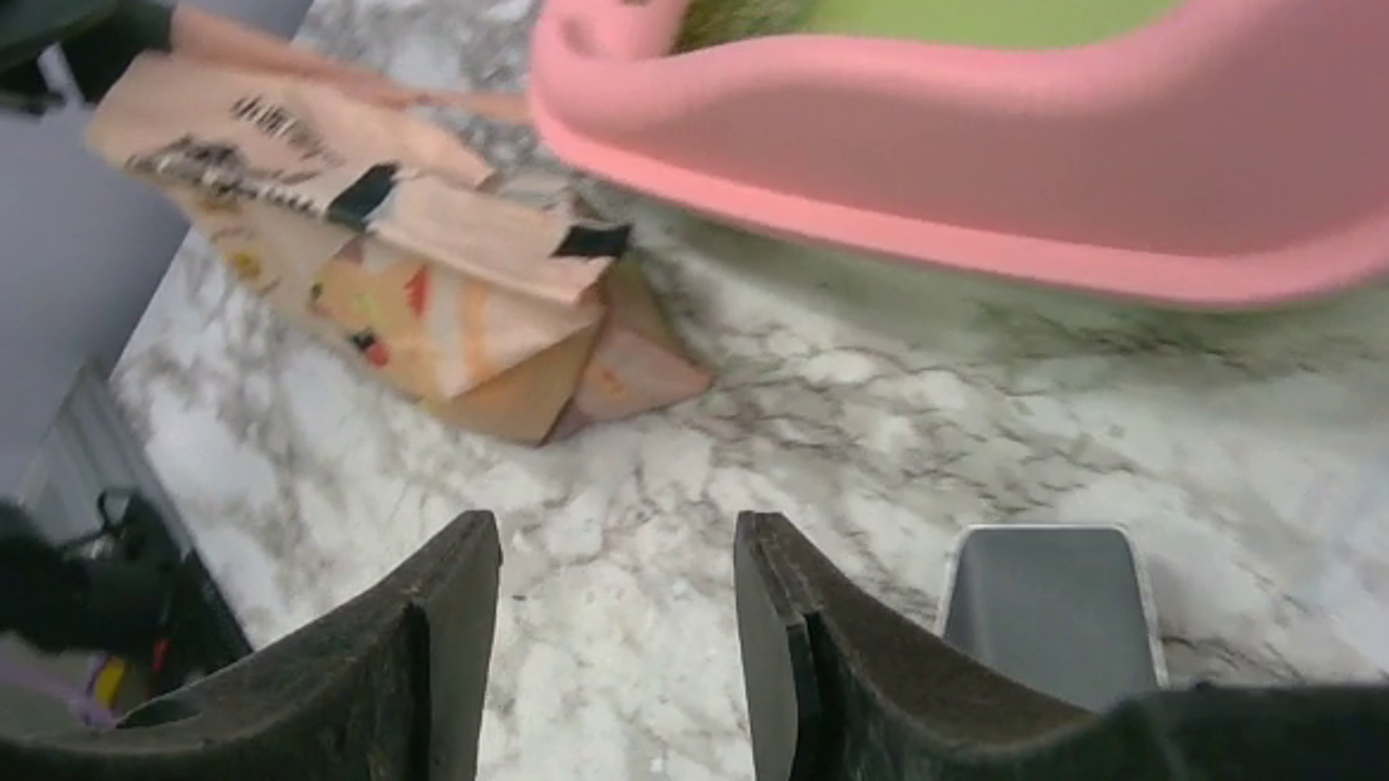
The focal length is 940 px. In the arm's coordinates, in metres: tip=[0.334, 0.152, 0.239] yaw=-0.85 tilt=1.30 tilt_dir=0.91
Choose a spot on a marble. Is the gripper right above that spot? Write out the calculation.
Marble: pixel (896, 407)
Going straight down, the gripper lands at: (1000, 648)
Error right in the picture ≈ -0.027 m
Error up in the picture ≈ 0.094 m
Picture right, in the arm's axes = (cos(yaw), sin(yaw)) = (cos(-0.85), sin(-0.85)) = (0.660, -0.751)
Picture up, in the arm's axes = (-sin(yaw), cos(yaw)) = (0.751, 0.660)
Move = error right × picture right + error up × picture up = -0.027 × (0.660, -0.751) + 0.094 × (0.751, 0.660) = (0.053, 0.082) m
New position = tip + move = (0.334, 0.152) + (0.053, 0.082) = (0.387, 0.234) m
Length of the move = √(0.053² + 0.082²) = 0.098 m
Lined up (within 0.02 m)? 0.098 ≥ 0.02, so no
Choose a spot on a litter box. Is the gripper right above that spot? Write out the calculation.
Litter box: pixel (1112, 67)
Going straight down, the gripper lands at: (1000, 648)
Error right in the picture ≈ 0.079 m
Error up in the picture ≈ 0.102 m
Picture right, in the arm's axes = (cos(yaw), sin(yaw)) = (cos(-0.85), sin(-0.85)) = (0.660, -0.751)
Picture up, in the arm's axes = (-sin(yaw), cos(yaw)) = (0.751, 0.660)
Move = error right × picture right + error up × picture up = 0.079 × (0.660, -0.751) + 0.102 × (0.751, 0.660) = (0.129, 0.008) m
New position = tip + move = (0.334, 0.152) + (0.129, 0.008) = (0.463, 0.160) m
Length of the move = √(0.129² + 0.008²) = 0.129 m
Lined up (within 0.02 m)? 0.129 ≥ 0.02, so no
